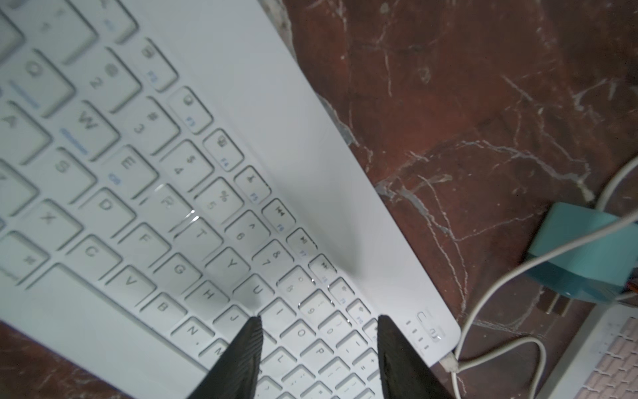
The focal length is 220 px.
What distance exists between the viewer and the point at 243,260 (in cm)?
10.0

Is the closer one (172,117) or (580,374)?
(172,117)

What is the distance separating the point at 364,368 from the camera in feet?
0.431

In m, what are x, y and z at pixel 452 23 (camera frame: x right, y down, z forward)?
(0.058, -0.071, 0.096)

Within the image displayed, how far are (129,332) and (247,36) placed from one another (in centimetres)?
12.5

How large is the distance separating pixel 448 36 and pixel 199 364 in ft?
0.602

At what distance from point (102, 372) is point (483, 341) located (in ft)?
0.722

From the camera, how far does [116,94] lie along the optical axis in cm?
7.7

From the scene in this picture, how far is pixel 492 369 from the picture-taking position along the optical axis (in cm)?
16.4

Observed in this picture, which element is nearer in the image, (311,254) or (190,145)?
(190,145)

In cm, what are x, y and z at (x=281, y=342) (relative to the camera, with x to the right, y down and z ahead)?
(-1.9, 6.9, 11.6)

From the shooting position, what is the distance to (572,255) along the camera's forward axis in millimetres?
117

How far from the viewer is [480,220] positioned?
126 millimetres

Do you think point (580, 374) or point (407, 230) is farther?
point (580, 374)

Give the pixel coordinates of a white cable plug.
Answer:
(448, 363)

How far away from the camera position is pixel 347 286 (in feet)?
0.374

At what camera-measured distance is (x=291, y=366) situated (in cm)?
12.0

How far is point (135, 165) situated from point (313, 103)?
0.231 ft
